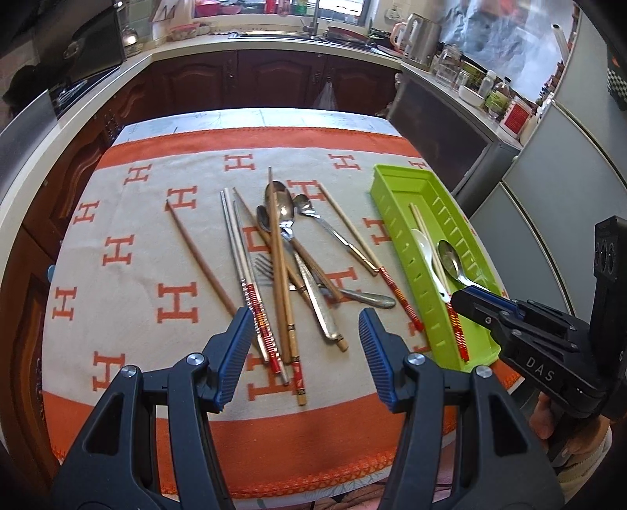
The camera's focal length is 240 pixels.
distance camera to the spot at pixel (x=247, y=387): 7.3 inches
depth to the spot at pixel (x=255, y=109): 18.7 inches
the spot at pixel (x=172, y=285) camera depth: 8.9 inches
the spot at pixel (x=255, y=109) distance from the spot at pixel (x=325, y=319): 18.5 inches
